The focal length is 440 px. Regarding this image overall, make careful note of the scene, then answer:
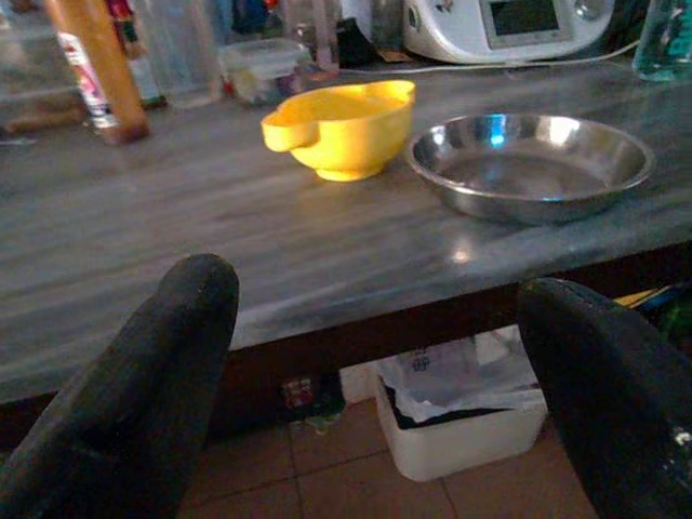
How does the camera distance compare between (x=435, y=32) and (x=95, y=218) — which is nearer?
(x=95, y=218)

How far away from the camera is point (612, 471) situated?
0.068m

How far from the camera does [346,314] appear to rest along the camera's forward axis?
23.1 centimetres

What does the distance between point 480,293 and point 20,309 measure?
258 millimetres

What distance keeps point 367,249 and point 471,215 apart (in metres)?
0.075

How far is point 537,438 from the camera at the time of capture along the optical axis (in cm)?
91.6

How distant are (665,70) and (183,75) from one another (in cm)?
59.4

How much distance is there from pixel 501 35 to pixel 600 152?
352 mm

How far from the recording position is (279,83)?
546 millimetres

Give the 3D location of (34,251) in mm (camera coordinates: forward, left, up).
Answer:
(302, 217, 5)

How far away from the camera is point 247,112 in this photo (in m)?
0.543

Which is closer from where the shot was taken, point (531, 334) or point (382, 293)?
point (531, 334)

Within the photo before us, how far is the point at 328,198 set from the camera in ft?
1.071

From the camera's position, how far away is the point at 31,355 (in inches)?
8.44

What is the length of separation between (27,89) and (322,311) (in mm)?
543

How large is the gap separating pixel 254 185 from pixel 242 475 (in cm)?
76.0

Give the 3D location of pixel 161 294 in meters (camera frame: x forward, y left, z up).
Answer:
(0.079, 0.034, -0.007)

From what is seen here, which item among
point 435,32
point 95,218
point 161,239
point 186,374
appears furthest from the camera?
point 435,32

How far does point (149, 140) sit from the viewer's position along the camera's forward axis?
1.602 feet

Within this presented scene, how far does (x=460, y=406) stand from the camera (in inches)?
27.99

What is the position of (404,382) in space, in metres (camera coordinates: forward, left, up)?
(0.741, -0.095, -0.210)

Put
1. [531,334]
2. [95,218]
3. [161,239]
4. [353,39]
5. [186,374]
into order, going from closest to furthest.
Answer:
1. [186,374]
2. [531,334]
3. [161,239]
4. [95,218]
5. [353,39]
